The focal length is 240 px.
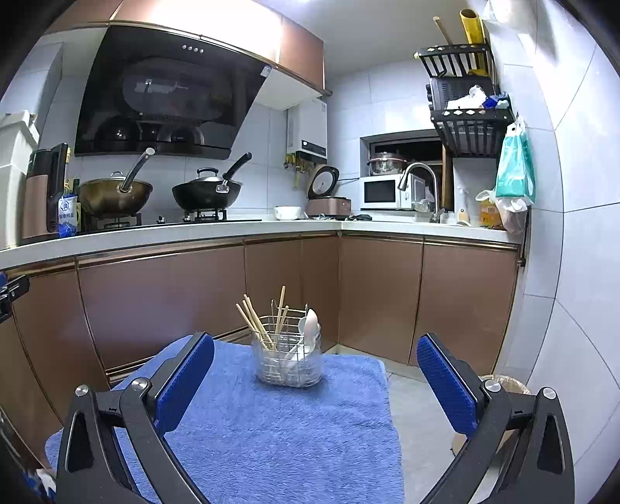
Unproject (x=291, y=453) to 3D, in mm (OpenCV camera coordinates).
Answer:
(-37, 293, 284)

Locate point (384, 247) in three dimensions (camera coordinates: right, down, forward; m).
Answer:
(0.330, -0.077, 1.112)

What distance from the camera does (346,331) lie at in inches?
52.12

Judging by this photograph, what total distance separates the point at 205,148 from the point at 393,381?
1.590 metres

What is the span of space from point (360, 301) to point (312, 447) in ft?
3.192

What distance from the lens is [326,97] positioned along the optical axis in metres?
1.774

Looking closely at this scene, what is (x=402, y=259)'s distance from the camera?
1063mm

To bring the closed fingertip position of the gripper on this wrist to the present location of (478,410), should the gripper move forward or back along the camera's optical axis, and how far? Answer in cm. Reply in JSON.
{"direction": "back", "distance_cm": 7.1}

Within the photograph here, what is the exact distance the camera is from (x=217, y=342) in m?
0.630

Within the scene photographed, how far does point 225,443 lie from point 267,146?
164.1cm

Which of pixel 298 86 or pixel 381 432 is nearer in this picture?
pixel 381 432

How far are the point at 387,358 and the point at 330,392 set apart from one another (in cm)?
85.1

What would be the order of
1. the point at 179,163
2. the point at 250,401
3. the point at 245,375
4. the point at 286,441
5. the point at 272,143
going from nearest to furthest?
the point at 286,441 < the point at 250,401 < the point at 245,375 < the point at 179,163 < the point at 272,143

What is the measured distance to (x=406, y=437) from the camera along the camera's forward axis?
70.9cm

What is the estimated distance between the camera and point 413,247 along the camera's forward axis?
1.020m

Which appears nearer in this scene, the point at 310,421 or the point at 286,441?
the point at 286,441

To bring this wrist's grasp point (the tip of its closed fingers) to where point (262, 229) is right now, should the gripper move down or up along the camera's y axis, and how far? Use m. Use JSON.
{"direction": "up", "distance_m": 0.163}

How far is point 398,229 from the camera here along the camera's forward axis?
1.049 metres

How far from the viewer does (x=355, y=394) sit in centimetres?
42.8

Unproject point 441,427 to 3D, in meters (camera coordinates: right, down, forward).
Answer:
(0.523, 0.680, 0.720)

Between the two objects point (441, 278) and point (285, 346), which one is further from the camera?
point (441, 278)

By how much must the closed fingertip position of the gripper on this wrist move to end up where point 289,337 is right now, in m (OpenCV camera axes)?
(-0.054, 0.114, 0.340)

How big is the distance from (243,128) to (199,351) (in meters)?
1.580

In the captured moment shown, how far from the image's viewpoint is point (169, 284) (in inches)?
23.58

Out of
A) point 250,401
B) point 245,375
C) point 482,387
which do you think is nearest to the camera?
point 482,387

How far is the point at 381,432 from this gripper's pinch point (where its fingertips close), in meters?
0.331

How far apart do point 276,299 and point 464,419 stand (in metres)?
0.920
